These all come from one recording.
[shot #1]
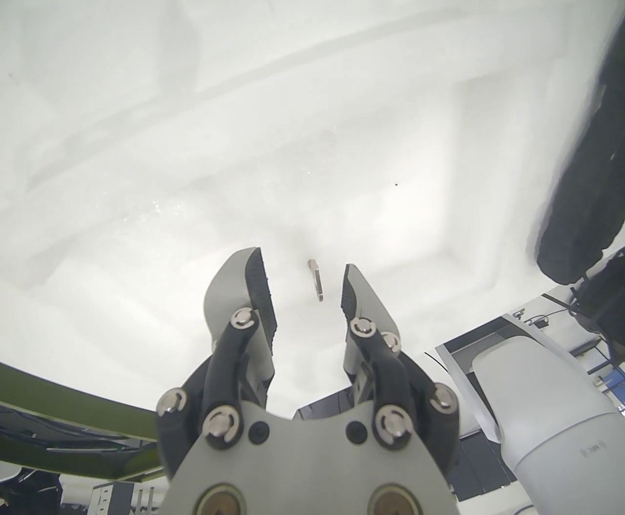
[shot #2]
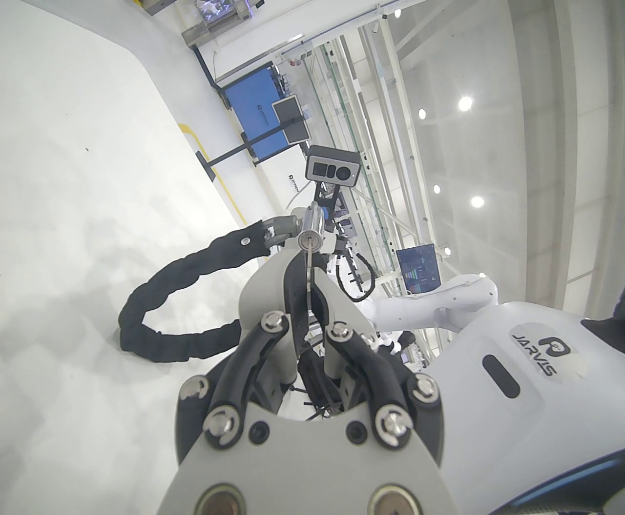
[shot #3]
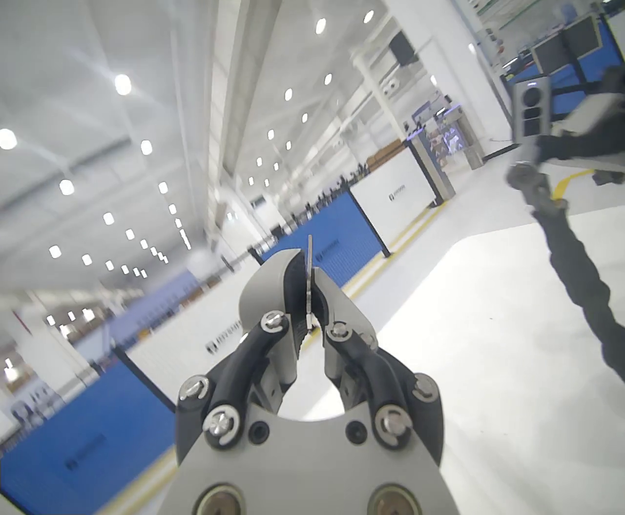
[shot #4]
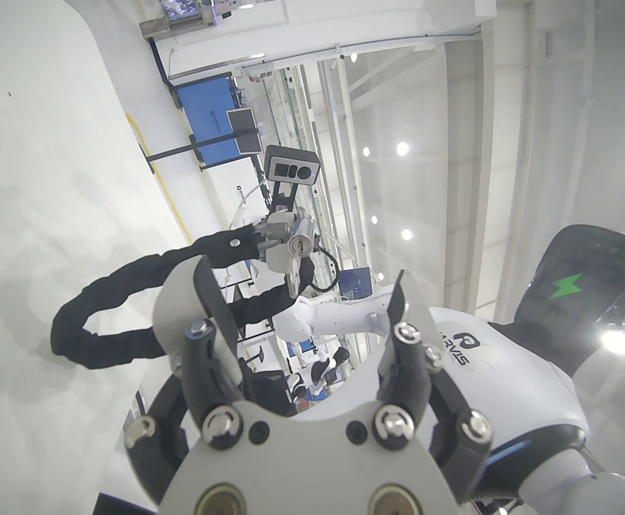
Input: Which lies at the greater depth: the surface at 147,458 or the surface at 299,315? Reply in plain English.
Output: Looks like the surface at 299,315.
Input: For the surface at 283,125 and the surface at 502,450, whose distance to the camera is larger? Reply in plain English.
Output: The farther one is the surface at 283,125.
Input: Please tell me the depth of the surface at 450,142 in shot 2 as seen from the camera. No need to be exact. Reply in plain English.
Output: Looks like 4413 millimetres.
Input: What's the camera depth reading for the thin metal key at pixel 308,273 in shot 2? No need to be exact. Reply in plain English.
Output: The depth is 125 millimetres.
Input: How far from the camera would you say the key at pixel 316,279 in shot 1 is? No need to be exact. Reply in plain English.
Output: That's 162 millimetres.
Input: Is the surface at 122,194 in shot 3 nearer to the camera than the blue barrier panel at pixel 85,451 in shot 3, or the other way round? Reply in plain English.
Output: That's the blue barrier panel at pixel 85,451 in shot 3.
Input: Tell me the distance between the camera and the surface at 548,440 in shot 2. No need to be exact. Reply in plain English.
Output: About 236 millimetres from the camera.
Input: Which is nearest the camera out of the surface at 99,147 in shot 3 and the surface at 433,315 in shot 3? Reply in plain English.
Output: It's the surface at 433,315 in shot 3.
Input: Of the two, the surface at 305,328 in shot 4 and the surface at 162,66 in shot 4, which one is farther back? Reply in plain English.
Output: The surface at 162,66 in shot 4 is more distant.
